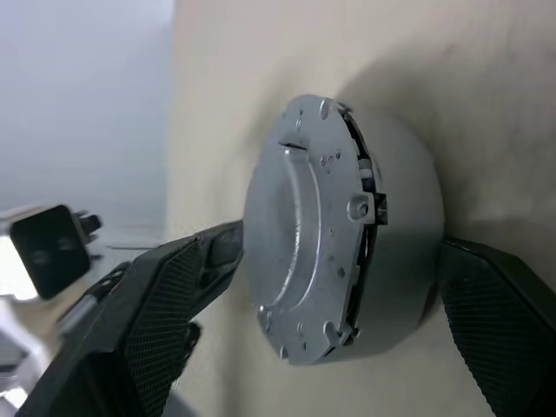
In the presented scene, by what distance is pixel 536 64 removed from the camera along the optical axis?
0.282ft

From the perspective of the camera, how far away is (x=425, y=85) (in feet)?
0.381

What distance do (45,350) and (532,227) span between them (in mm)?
211

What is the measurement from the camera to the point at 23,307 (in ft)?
0.569

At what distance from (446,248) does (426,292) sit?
0.047 ft

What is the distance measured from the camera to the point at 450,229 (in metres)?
0.105

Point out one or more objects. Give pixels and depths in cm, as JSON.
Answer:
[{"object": "matte grey metal lid", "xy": [300, 229], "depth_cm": 10.3}, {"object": "shiny silver round motor housing", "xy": [404, 200], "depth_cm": 8.4}]

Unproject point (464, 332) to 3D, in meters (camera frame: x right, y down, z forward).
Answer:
(0.045, 0.029, 0.079)

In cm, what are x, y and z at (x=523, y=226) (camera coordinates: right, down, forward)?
(6.5, 0.5, 8.7)

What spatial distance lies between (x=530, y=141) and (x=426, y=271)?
4.2 cm

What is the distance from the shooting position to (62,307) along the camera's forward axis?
0.604 feet

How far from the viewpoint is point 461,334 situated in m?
0.081

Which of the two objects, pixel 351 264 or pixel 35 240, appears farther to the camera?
pixel 35 240

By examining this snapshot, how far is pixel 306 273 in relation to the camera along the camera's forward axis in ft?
0.334

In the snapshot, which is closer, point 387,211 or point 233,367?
point 387,211

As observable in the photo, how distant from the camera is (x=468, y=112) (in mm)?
101

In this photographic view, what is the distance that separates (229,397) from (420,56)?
0.944ft

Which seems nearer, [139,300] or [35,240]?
[139,300]
